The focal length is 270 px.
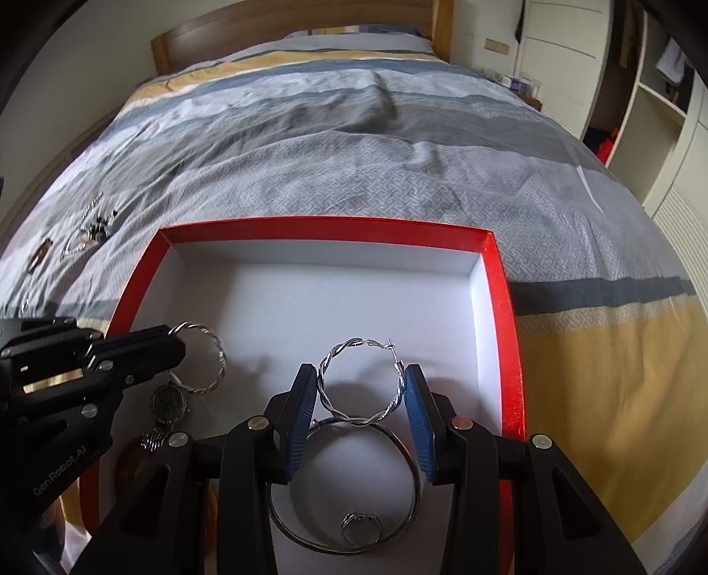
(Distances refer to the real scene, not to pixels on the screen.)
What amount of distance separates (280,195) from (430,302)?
0.143 metres

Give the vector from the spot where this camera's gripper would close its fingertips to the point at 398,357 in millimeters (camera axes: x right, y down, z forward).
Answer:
(18, -9, 3)

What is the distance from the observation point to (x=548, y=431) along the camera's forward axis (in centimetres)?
10.3

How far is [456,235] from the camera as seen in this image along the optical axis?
0.131m

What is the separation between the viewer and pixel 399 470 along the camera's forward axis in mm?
105

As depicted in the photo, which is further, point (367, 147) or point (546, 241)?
point (367, 147)

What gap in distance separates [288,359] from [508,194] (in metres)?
0.212

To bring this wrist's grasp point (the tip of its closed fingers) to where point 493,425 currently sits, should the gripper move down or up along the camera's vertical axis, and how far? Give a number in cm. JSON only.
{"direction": "down", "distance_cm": 1.8}

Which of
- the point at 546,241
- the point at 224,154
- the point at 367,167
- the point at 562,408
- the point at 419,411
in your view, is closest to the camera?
the point at 419,411

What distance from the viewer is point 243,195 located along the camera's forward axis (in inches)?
8.04

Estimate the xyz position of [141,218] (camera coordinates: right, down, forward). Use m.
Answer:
(-0.228, -0.087, 0.206)

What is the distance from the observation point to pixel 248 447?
6.4 centimetres

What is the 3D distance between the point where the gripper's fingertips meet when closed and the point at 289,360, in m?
0.038

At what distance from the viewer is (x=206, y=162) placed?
0.249m

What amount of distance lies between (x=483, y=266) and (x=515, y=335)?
0.160ft

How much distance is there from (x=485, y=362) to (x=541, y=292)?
0.218 feet

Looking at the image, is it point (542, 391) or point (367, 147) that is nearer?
point (542, 391)

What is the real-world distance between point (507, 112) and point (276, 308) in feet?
1.609

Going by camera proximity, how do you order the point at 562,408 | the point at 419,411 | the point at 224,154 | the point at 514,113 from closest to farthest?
the point at 419,411 → the point at 562,408 → the point at 224,154 → the point at 514,113

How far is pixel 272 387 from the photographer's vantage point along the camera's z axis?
12.7 centimetres

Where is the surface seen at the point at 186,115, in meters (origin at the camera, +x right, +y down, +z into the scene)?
(-0.405, -0.433, 0.424)

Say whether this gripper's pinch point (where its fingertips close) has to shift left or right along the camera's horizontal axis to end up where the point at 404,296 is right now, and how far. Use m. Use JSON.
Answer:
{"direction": "right", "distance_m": 0.023}

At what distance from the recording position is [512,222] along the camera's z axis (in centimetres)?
17.6

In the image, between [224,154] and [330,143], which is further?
[224,154]

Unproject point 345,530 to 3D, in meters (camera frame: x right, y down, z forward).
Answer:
(-0.007, 0.102, 0.090)

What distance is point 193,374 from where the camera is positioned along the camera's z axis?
0.422 feet

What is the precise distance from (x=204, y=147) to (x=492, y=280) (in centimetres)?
36.5
